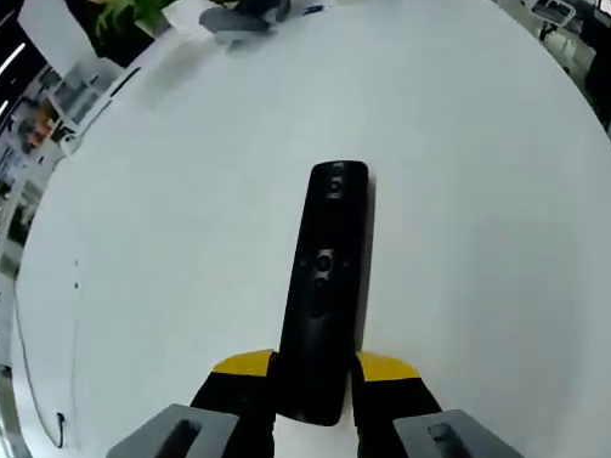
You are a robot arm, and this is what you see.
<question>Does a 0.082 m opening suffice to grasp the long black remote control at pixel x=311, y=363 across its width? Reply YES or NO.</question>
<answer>YES</answer>
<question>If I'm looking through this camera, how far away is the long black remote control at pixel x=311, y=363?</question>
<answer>105 mm</answer>
